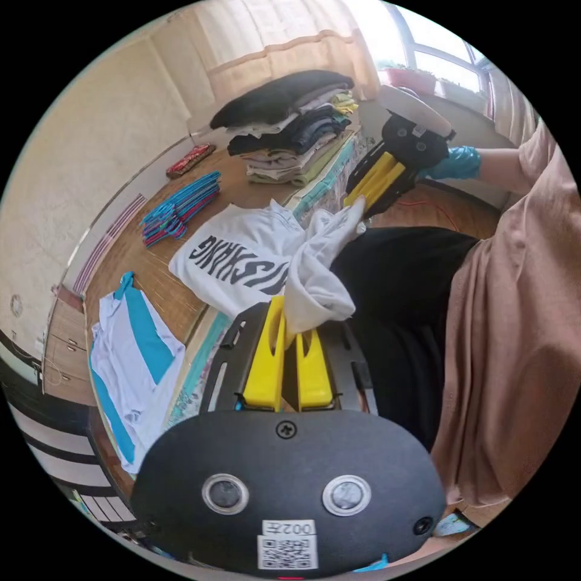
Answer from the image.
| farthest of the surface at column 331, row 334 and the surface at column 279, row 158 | the surface at column 279, row 158 |
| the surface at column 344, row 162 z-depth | 27 in |
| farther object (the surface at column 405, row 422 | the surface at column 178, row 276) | the surface at column 178, row 276 |
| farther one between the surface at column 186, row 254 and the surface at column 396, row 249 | the surface at column 186, row 254 |
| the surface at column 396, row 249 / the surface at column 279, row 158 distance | 20 in |
